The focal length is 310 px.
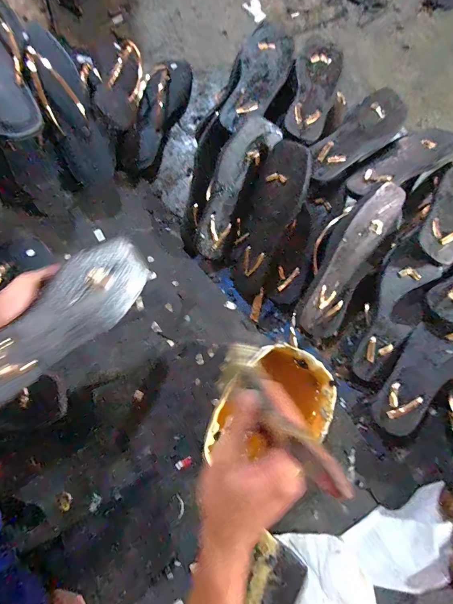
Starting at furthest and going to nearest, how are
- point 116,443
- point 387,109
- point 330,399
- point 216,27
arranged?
point 216,27 > point 387,109 > point 116,443 > point 330,399

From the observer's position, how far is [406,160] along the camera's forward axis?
1.705ft

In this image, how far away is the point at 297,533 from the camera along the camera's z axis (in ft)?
1.46

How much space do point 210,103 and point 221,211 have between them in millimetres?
281

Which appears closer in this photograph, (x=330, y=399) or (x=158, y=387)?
(x=330, y=399)

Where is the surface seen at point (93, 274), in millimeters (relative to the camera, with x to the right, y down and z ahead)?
(-158, -33, 359)

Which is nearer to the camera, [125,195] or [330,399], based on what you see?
[330,399]

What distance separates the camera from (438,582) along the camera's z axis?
17.61 inches

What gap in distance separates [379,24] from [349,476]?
910 mm

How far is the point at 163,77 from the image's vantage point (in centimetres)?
58.7

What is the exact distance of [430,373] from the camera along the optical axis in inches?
18.54

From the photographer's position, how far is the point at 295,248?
52.0 centimetres

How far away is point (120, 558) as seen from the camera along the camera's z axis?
16.07 inches

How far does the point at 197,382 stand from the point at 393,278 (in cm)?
35.9

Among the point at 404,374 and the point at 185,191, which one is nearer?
the point at 404,374

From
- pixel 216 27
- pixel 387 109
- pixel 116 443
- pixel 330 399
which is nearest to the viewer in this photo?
pixel 330 399

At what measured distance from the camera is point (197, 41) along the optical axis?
2.197 feet

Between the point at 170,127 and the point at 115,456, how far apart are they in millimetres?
604

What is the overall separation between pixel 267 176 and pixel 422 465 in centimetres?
50.5

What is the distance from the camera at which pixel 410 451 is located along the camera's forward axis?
470mm

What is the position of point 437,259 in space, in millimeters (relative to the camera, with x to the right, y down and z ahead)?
(316, -65, 463)

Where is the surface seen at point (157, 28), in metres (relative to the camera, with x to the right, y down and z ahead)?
(-0.152, -0.604, 0.666)

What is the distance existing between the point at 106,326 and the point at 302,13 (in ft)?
2.67
